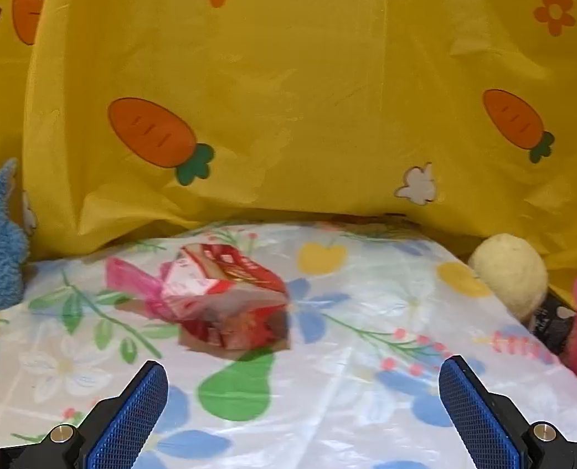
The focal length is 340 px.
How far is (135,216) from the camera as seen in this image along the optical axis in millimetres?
421

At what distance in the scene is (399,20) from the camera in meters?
0.302

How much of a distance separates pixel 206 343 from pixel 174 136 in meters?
0.284

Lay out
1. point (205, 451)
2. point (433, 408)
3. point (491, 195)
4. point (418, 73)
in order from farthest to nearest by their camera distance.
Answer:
point (491, 195), point (418, 73), point (433, 408), point (205, 451)

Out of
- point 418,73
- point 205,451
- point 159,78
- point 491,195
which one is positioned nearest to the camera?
point 205,451

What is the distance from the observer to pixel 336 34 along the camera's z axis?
0.315 metres

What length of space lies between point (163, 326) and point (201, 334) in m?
0.061

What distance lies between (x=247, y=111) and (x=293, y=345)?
0.905 feet

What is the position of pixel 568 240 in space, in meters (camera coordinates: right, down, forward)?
(0.543, -0.006, 0.489)

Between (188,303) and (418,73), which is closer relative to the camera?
(188,303)

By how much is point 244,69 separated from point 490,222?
0.455 m

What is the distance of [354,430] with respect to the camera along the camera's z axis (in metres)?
0.211

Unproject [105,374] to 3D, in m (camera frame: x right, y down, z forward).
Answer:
(-0.164, 0.118, 0.248)

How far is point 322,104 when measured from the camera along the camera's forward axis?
1.187ft

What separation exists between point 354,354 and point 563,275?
0.516 metres

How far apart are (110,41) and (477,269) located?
0.601m

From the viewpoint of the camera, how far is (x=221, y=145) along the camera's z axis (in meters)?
0.437

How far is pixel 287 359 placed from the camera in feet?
0.918

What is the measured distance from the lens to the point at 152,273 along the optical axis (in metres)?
0.382

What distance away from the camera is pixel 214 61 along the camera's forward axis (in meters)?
0.375

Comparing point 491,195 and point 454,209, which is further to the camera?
point 491,195

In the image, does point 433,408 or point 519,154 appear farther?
point 519,154

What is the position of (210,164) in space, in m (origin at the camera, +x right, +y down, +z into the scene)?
(-0.107, -0.097, 0.449)
